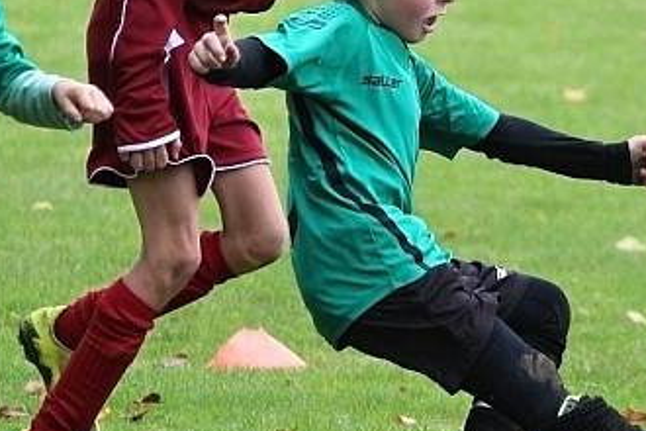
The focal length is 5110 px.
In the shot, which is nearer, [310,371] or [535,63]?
[310,371]

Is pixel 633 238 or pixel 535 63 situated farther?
pixel 535 63

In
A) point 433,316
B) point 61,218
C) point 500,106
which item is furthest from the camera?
point 500,106

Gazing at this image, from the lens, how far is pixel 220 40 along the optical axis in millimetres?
10657

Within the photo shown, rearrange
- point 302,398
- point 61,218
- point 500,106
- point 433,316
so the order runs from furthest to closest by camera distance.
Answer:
point 500,106 > point 61,218 > point 302,398 > point 433,316

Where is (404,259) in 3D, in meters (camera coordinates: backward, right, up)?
(-11.18, 0.18, -0.10)

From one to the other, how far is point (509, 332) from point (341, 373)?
392 cm

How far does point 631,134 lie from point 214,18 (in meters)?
10.8

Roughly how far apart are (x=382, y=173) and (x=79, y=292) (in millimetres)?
5597

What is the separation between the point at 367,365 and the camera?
15486 mm

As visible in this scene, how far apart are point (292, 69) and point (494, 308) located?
0.81 m

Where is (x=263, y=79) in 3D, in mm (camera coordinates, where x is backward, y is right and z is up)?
(-10899, -127, 290)

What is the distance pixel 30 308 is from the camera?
1640cm

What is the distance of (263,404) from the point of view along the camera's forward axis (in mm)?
14203

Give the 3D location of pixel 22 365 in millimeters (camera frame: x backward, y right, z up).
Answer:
(-14902, -874, -436)

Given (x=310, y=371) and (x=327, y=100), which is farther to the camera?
(x=310, y=371)

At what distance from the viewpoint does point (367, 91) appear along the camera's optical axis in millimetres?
11239

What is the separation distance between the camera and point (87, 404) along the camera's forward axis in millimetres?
12427

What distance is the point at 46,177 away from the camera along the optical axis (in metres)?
20.7

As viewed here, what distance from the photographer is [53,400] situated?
12436mm

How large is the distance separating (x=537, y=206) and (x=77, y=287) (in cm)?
386

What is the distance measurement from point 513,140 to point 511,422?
0.72 meters

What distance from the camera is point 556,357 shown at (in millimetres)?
11827
